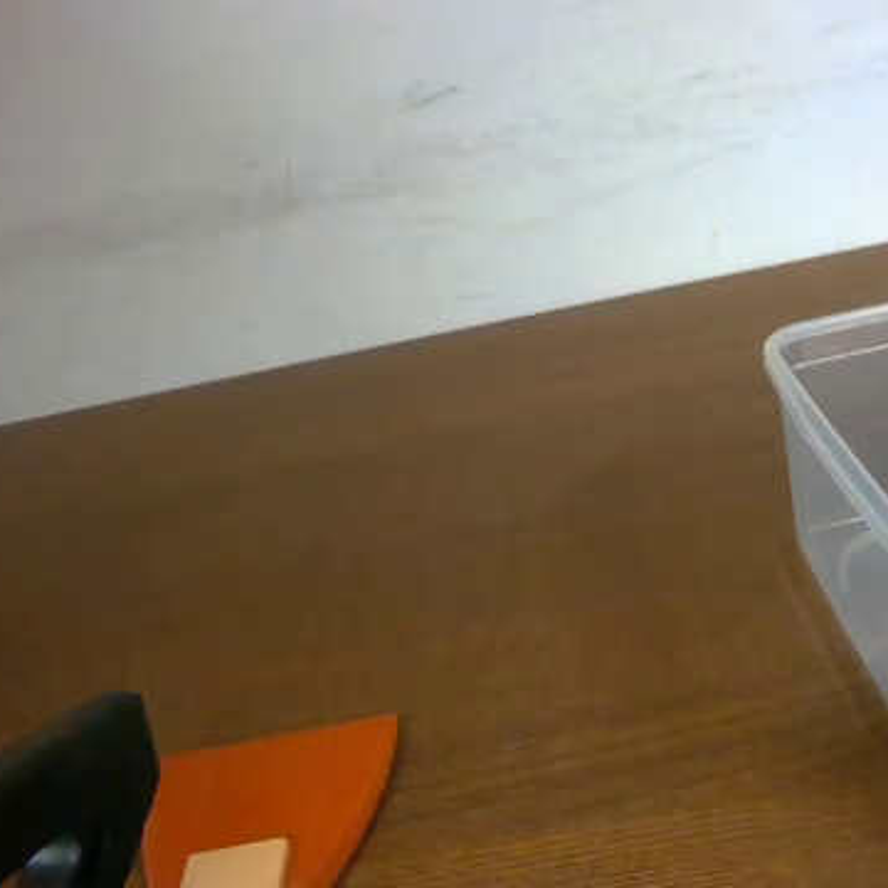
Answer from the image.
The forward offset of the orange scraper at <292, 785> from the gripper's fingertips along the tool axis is 132 mm.
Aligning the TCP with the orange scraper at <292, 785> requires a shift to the left.
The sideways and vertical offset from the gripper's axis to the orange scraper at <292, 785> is 88 mm left and 163 mm down.
